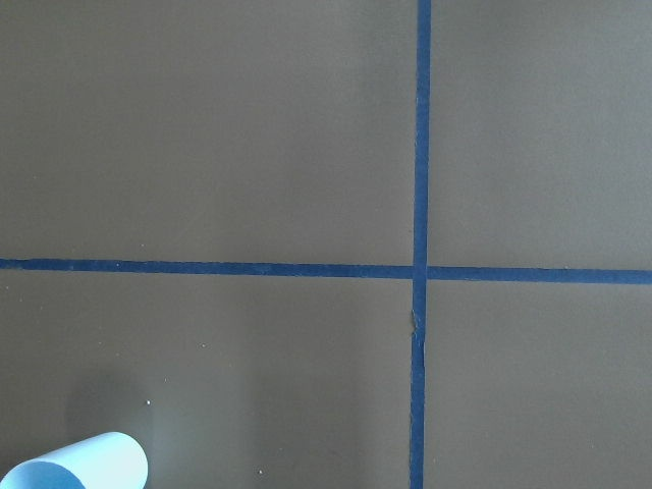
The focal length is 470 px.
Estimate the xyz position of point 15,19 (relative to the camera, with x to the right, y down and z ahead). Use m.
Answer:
(-0.273, -0.196, 0.411)

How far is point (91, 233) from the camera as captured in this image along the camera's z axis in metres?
0.395

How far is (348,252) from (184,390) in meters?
0.173

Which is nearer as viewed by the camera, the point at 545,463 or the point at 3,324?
the point at 545,463

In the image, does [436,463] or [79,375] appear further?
[79,375]

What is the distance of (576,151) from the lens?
34.4 cm

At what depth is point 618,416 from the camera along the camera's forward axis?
335 millimetres

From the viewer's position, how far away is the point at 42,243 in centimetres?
40.1

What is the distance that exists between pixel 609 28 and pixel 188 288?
37.5cm

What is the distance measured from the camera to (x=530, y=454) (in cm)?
34.2

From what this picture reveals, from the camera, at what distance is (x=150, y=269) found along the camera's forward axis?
387mm

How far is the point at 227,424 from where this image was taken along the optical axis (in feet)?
1.226

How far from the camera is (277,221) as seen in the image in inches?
14.69

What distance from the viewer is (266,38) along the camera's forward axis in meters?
0.378

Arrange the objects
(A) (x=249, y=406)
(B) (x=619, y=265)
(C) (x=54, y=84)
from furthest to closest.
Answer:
(C) (x=54, y=84) → (A) (x=249, y=406) → (B) (x=619, y=265)

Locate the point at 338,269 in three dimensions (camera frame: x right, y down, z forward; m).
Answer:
(0.009, 0.021, 0.365)

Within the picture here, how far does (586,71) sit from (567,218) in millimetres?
109

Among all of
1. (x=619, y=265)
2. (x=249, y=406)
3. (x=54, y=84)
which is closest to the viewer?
(x=619, y=265)

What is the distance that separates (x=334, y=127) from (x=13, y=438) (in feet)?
1.235

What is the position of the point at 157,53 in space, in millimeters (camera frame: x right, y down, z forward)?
(-141, -158, 391)

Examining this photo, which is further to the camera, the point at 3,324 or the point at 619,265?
the point at 3,324

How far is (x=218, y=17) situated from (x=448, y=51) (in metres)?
0.187

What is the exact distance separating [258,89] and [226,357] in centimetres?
21.6
